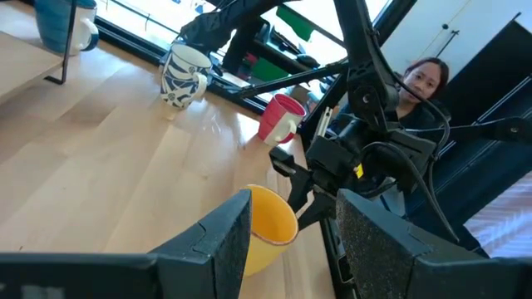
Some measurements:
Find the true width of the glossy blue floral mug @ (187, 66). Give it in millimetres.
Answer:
92 millimetres.
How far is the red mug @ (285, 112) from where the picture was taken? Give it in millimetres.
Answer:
582 millimetres.
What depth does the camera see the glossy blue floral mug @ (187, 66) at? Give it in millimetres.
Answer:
507 millimetres.
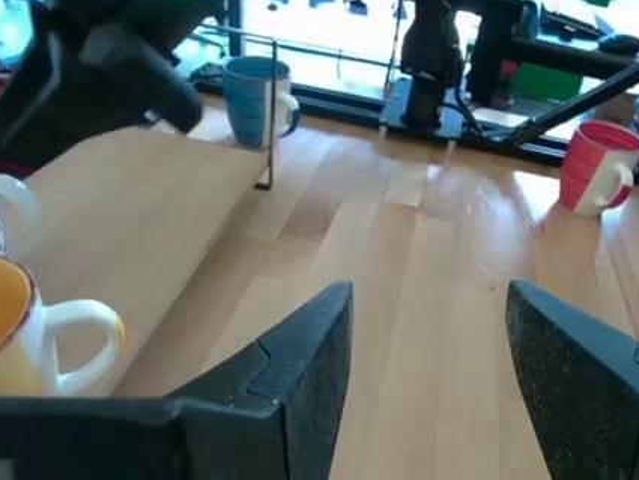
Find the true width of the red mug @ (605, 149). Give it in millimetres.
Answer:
90 millimetres.
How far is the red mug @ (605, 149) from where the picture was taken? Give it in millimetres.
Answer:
584 millimetres.
